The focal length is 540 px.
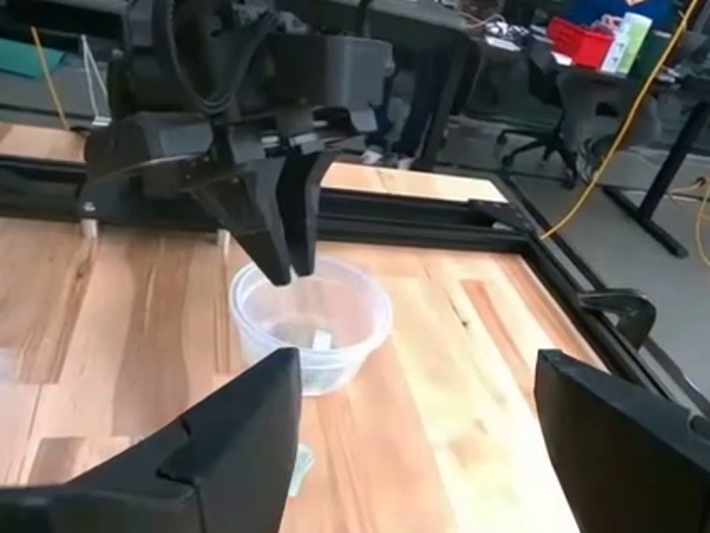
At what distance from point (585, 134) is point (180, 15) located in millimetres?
3140

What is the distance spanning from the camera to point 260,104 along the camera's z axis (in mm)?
275

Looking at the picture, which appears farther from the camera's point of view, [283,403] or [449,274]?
[449,274]

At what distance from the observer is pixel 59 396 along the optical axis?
0.31 meters

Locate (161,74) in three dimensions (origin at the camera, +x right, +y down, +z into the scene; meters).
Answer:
(-0.097, -0.096, 0.275)

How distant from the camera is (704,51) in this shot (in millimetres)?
2263

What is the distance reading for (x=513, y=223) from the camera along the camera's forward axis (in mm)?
587

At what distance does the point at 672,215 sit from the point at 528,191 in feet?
3.13

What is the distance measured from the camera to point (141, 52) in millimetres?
286

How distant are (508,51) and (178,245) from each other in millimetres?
1948

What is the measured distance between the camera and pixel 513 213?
60.5cm

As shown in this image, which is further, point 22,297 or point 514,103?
point 514,103

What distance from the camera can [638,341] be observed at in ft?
1.55

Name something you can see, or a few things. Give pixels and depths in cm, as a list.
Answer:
- bin (312, 315): 39.9 cm

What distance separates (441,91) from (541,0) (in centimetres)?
118.0

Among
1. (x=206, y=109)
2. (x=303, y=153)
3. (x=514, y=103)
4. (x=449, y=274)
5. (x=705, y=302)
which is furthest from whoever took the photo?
(x=514, y=103)

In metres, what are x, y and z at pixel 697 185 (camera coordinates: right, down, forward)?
(2.416, -0.574, 3.721)

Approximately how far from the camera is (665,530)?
64mm
